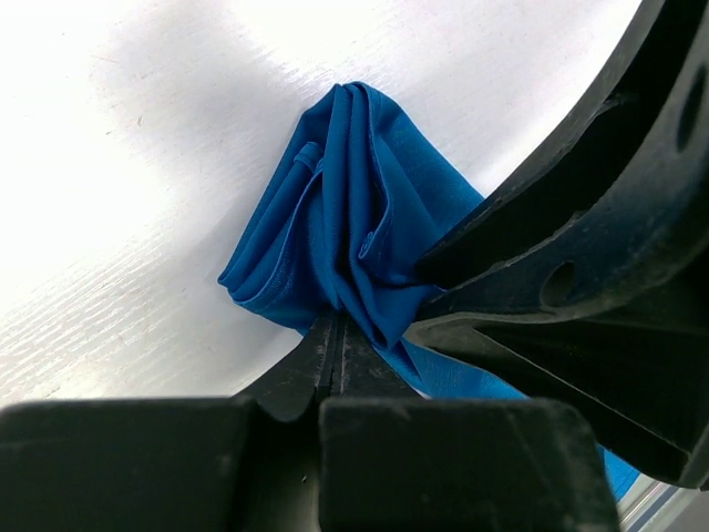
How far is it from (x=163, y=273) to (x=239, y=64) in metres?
0.08

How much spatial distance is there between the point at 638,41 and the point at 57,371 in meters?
0.18

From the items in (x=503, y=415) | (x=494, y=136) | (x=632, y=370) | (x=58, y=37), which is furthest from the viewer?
(x=494, y=136)

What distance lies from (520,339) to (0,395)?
0.524ft

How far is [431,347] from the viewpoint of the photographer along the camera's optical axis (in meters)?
0.13

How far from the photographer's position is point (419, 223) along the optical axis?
14.8 cm

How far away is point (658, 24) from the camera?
6.7cm

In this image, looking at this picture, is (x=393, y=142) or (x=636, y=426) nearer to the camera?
(x=636, y=426)

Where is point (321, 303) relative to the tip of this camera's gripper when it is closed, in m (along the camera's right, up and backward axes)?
(-0.006, 0.006, 0.006)

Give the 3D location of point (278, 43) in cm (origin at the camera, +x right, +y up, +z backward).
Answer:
(-2.7, 7.9, -14.8)

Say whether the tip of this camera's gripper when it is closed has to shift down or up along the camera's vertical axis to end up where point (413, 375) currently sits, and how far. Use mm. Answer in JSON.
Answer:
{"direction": "down", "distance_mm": 21}

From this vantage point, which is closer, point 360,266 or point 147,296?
point 360,266

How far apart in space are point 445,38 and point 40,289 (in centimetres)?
17.2

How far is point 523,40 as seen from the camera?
186 mm

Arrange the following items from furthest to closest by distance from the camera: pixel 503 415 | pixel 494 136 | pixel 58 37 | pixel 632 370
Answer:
pixel 494 136 → pixel 58 37 → pixel 632 370 → pixel 503 415

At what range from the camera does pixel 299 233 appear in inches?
5.58

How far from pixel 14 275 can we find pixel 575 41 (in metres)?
0.24

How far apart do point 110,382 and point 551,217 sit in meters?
0.15

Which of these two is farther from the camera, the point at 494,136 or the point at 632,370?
the point at 494,136

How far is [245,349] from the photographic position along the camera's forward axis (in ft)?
0.55

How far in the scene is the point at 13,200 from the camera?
0.13 meters

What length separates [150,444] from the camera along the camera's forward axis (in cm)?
3.1

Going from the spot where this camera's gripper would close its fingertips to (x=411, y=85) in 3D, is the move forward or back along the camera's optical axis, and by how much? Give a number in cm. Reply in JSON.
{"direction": "forward", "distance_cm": 2.1}

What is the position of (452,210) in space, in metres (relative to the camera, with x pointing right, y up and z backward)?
(0.038, 0.025, -0.173)

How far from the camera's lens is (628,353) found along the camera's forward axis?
0.286 feet

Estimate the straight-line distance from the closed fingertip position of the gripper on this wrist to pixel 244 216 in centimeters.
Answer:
5.1

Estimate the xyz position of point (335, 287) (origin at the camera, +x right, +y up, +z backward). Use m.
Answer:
(-0.007, -0.005, -0.129)
